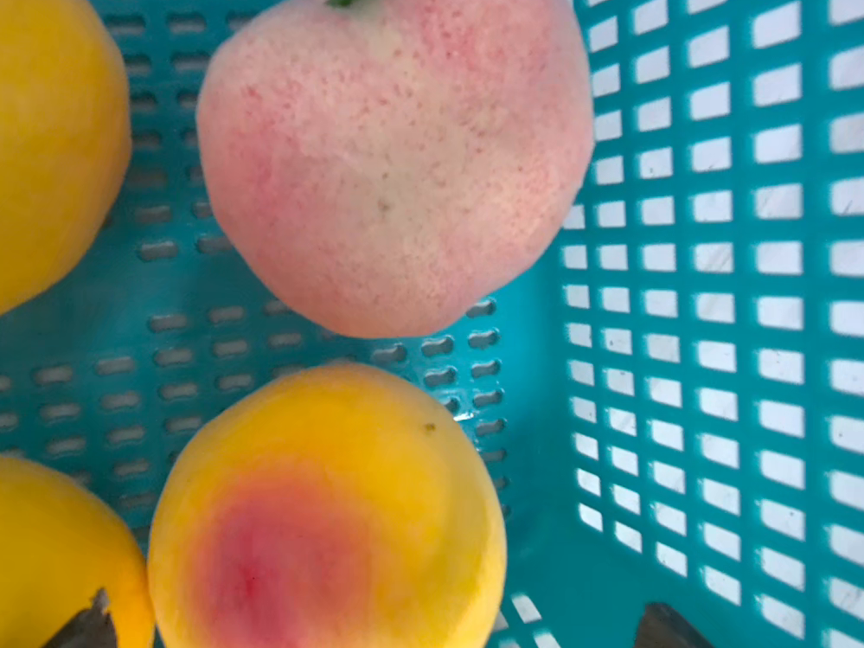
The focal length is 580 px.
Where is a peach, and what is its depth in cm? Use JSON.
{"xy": [327, 567], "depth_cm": 9.6}
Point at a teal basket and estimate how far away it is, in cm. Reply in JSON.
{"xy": [753, 394], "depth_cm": 12.5}
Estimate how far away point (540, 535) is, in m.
0.18
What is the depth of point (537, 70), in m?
0.09
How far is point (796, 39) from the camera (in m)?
0.11
